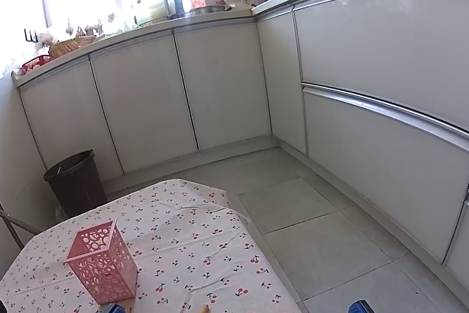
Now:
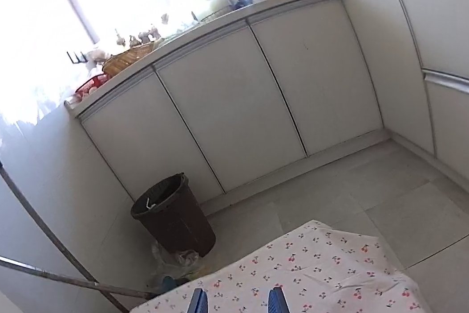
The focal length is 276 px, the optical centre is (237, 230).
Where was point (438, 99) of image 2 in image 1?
[311, 106]
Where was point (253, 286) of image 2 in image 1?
[123, 211]
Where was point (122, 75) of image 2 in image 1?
[62, 58]
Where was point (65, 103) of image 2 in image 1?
[12, 73]
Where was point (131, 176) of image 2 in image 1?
[49, 147]
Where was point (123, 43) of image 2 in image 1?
[70, 31]
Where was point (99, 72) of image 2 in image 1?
[45, 52]
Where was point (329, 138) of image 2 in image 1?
[221, 138]
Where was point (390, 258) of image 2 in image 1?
[250, 227]
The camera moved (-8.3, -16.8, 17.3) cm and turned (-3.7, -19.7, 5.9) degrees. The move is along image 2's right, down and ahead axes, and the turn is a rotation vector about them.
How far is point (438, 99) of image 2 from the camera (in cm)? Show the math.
In image 1: (311, 106)
Lens distortion: too large to triangulate
Estimated depth ≈ 58.4 cm
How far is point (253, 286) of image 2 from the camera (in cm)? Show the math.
In image 1: (123, 211)
Lens distortion: too large to triangulate
Estimated depth ≈ 48.1 cm
